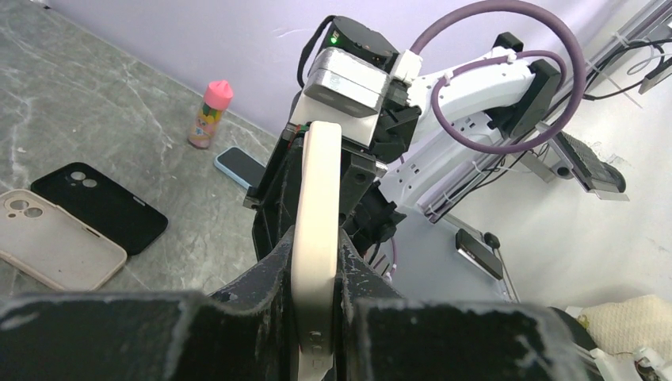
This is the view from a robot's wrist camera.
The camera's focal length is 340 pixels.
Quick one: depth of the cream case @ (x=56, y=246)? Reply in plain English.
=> Looks like 38.6 centimeters.
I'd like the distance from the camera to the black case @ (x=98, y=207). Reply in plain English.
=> The black case @ (x=98, y=207) sits about 44.2 centimeters away.
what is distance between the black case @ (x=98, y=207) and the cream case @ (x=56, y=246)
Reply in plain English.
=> It comes to 7.1 centimeters.
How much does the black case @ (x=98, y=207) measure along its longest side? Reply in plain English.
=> 15.7 centimeters, roughly.
